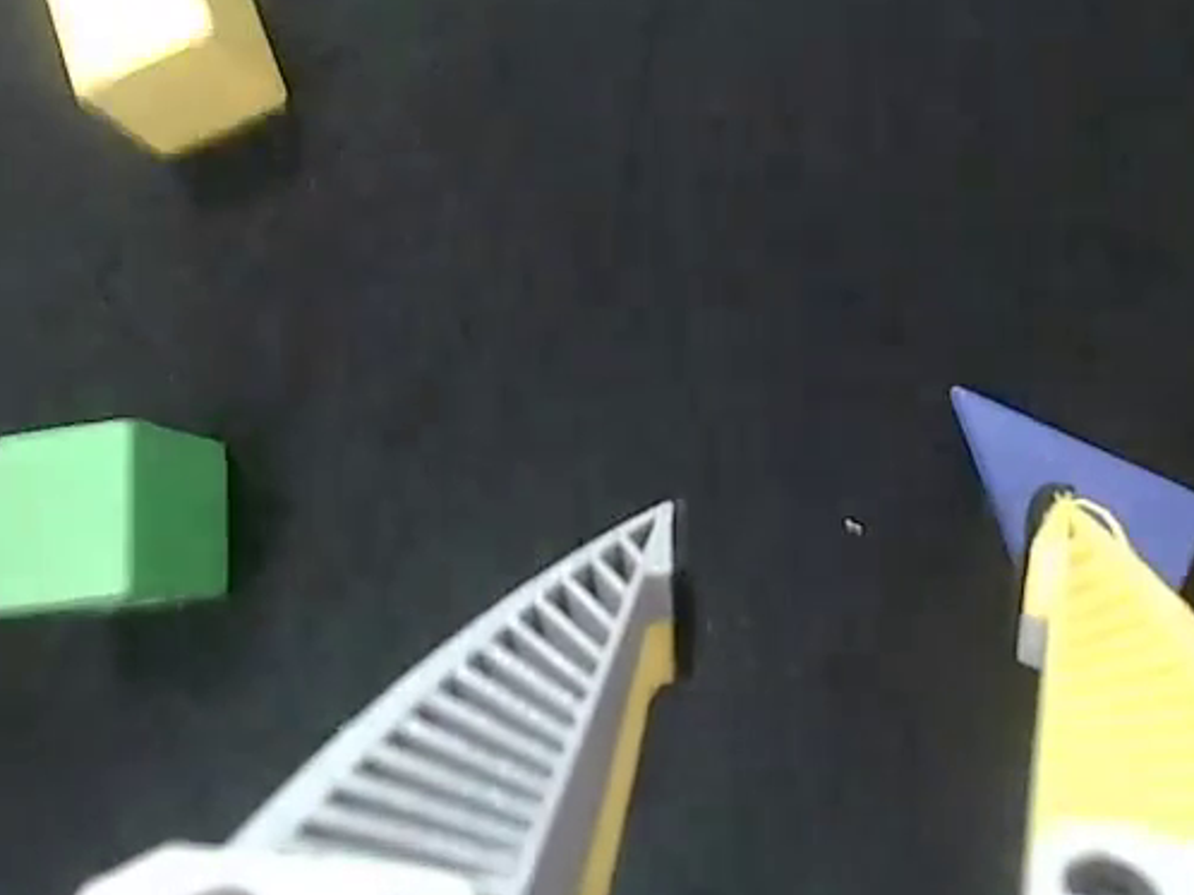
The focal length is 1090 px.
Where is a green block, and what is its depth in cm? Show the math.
Position in the image: (106, 509)
Edges: (107, 420), (115, 607)
Apparent span = √((115 − 107)² + (607 − 420)²) = 187 px
True span ≈ 3.1 cm
Depth = focal length × true span ÷ apparent span = 1090 × 3.1 ÷ 187 = 18.1 cm
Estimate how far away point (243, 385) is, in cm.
21.6
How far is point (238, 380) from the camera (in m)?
0.216
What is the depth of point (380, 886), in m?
0.072
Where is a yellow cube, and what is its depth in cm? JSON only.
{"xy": [164, 25], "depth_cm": 20.8}
